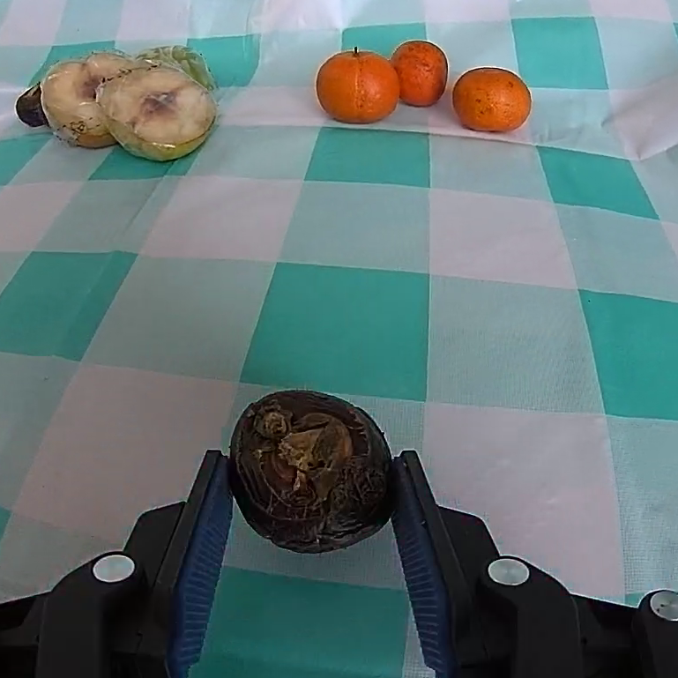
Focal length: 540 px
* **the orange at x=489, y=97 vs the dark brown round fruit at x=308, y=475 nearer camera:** dark brown round fruit
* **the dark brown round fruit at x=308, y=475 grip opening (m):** 0.034
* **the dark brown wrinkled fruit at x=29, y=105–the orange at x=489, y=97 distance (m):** 0.288
